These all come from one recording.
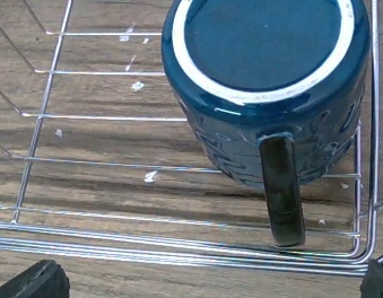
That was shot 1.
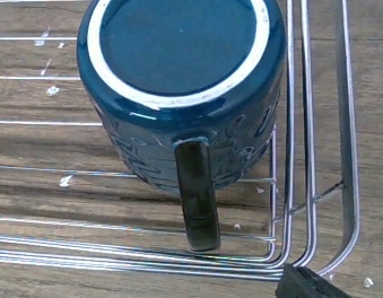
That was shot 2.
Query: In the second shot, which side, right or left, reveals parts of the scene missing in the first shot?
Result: right
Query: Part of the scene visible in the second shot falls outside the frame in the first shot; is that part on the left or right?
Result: right
